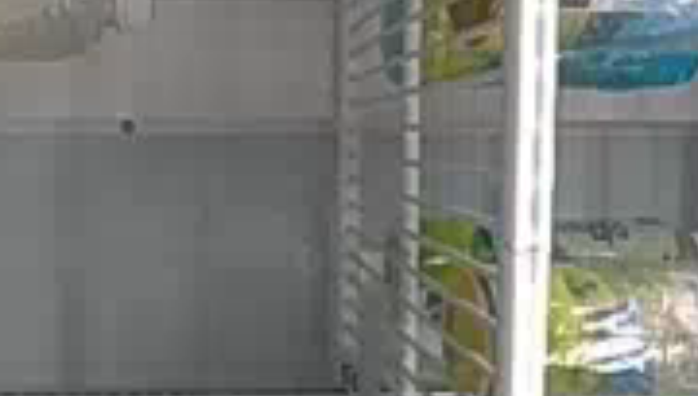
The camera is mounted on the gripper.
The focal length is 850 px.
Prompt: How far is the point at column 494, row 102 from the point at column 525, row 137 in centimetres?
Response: 36 cm

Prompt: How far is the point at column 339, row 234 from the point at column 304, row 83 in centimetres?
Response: 11 cm

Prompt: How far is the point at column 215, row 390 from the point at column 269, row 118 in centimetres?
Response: 19 cm

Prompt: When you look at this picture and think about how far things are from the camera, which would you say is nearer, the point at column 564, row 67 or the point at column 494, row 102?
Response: the point at column 564, row 67

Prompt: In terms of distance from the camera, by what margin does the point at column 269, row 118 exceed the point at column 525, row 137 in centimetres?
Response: 33 cm

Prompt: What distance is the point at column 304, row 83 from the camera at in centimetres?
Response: 59 cm

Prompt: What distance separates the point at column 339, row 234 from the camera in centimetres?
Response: 59 cm

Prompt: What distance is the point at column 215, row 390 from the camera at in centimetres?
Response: 58 cm

